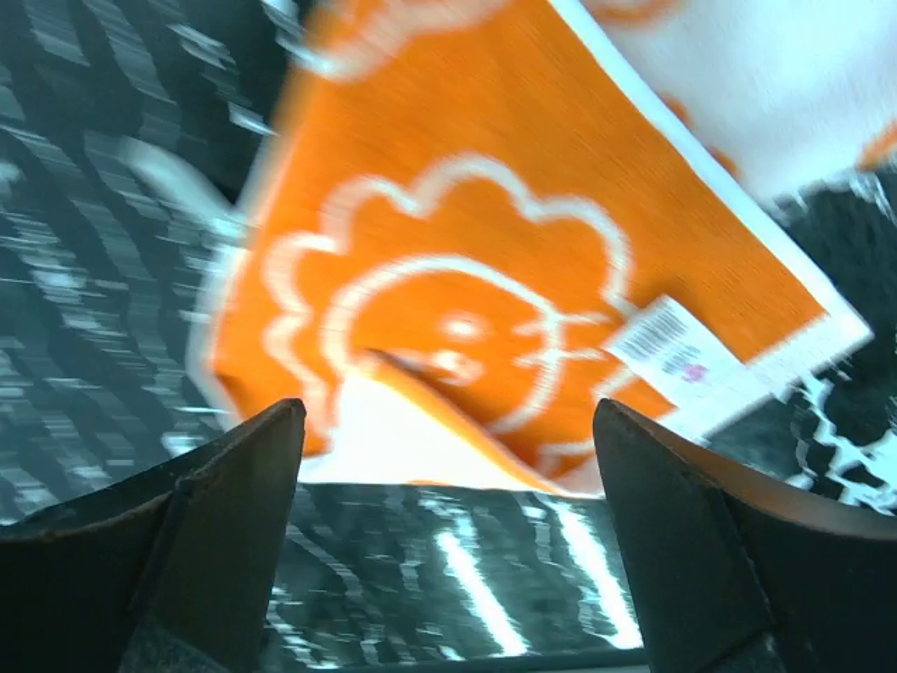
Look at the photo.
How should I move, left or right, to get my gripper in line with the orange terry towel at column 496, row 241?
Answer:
The orange terry towel at column 496, row 241? right.
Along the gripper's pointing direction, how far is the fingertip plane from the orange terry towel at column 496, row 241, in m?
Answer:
0.080 metres in the pointing direction.
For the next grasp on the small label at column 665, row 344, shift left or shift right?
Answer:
Pretty sure it's right.
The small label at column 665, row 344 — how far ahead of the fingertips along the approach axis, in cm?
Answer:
I'd say 5.3 centimetres.
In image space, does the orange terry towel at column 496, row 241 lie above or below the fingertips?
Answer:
The orange terry towel at column 496, row 241 appears above the fingertips in the photo.
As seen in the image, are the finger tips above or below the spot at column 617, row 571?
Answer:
The finger tips appear above the spot at column 617, row 571 in the image.
